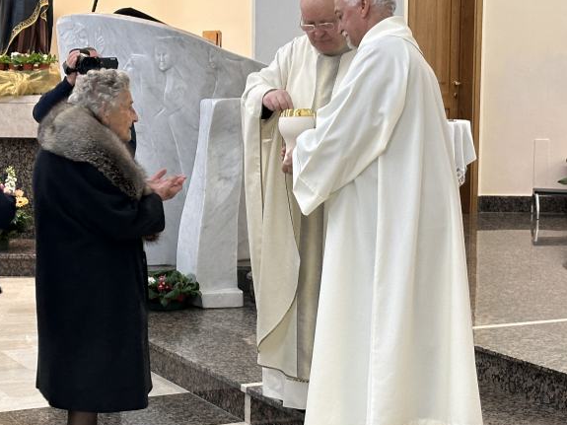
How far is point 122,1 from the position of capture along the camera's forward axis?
12.3 m

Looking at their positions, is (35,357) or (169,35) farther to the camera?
(169,35)

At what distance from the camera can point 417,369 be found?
136 inches

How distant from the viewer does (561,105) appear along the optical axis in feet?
37.1

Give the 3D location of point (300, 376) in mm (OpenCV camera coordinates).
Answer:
(63, 619, 4094)

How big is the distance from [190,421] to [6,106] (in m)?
5.32

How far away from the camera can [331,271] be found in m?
3.49

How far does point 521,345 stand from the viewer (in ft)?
14.7

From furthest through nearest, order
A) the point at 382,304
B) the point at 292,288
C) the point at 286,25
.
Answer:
the point at 286,25 → the point at 292,288 → the point at 382,304

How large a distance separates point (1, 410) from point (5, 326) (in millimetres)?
1901

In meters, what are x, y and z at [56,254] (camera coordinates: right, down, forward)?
(-0.74, 0.14, 3.49)

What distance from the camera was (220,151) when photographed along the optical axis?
6.18 m

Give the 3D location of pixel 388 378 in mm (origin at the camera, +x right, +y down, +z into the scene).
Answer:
(324, 514, 3368)

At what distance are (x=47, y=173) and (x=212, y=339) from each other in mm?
2144

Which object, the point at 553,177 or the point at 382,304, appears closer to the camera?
the point at 382,304

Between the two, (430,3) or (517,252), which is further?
(430,3)

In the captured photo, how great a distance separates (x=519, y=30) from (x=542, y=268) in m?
4.89

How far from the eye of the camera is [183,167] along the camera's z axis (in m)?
6.91

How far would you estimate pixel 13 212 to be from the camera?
335cm

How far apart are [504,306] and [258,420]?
169 cm

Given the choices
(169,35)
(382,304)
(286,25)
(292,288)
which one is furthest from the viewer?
(286,25)

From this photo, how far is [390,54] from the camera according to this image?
3411 millimetres

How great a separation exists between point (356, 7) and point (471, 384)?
4.09 feet
